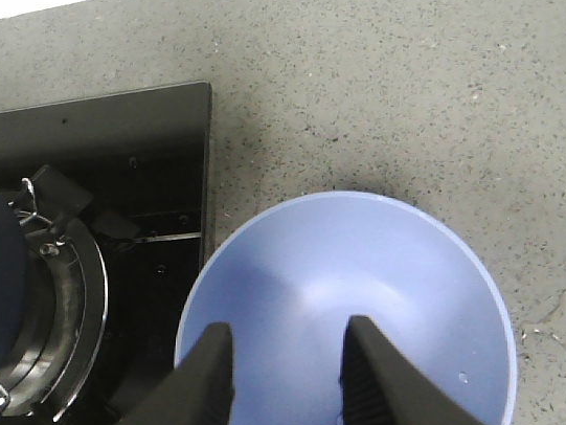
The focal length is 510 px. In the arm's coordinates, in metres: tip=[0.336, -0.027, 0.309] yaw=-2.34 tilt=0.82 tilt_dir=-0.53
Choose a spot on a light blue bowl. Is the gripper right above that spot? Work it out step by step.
Light blue bowl: at (322, 259)
Going straight down, the gripper lands at: (378, 408)
Offset right in the image ≈ -0.020 m
Offset up in the image ≈ 0.078 m
Image right, in the arm's axes = (cos(yaw), sin(yaw)) = (cos(-2.34), sin(-2.34)) = (-0.696, -0.718)
Image up, in the arm's axes = (-sin(yaw), cos(yaw)) = (0.718, -0.696)
Move = offset right × image right + offset up × image up = -0.020 × (-0.696, -0.718) + 0.078 × (0.718, -0.696) = (0.070, -0.040) m
New position = tip + move = (0.336, -0.027) + (0.070, -0.040) = (0.406, -0.067) m
Length of the move = √(0.070² + (-0.040)²) = 0.081 m
Lined up (within 0.02 m)? 0.081 ≥ 0.02, so no
